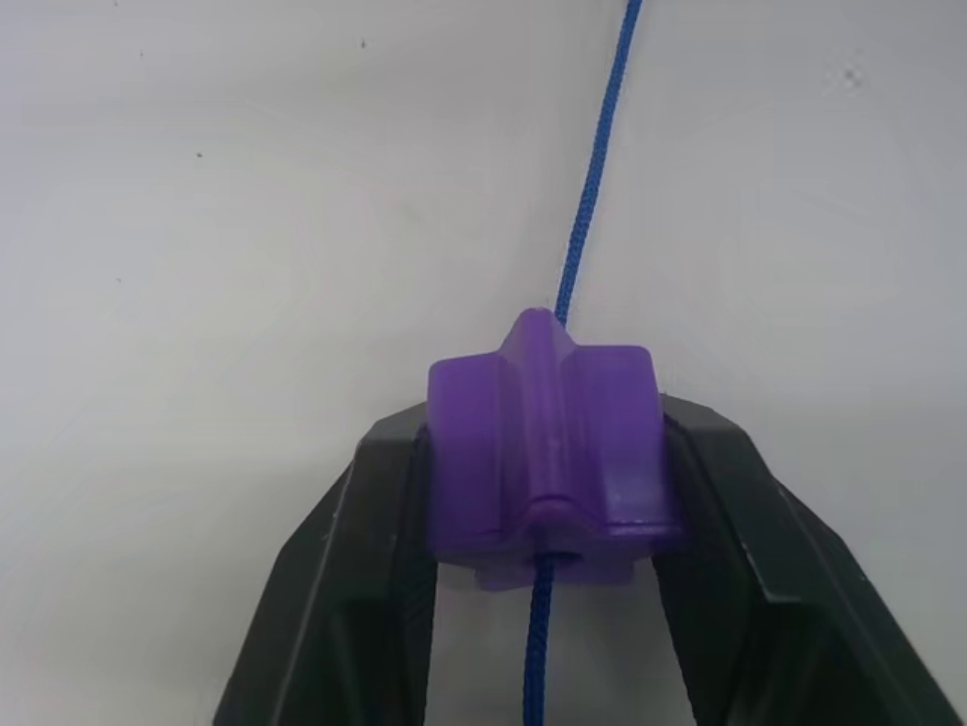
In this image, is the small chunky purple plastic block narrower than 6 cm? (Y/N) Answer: Y
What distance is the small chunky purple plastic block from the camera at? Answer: 7.1 cm
